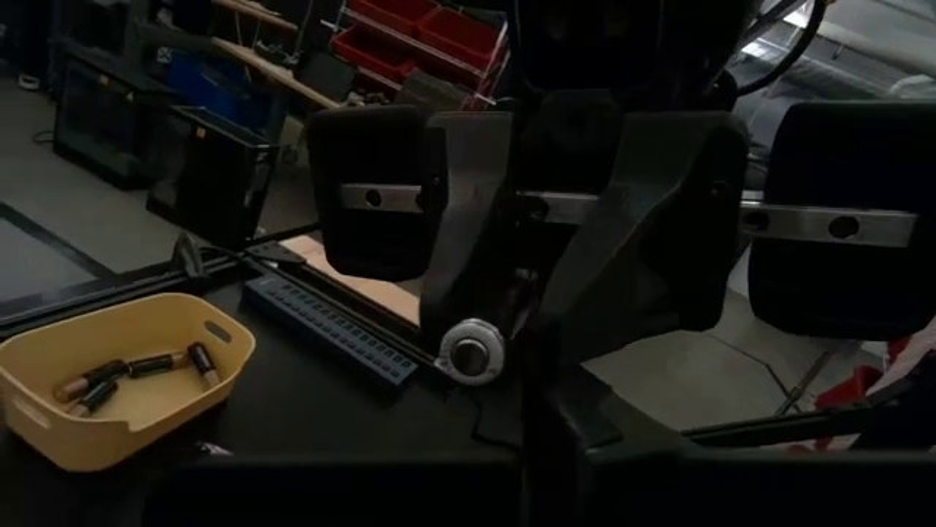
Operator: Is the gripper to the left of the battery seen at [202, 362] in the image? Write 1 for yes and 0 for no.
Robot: 0
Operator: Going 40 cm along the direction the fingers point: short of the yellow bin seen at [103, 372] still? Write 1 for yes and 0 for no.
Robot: 0
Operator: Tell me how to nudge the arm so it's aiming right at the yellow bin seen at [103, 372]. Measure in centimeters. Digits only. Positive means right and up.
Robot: [-30.6, -15.2]
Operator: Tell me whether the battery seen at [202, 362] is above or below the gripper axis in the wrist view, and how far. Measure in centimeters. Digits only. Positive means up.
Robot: -16.9
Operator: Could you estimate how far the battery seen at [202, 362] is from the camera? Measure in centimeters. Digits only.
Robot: 42.3
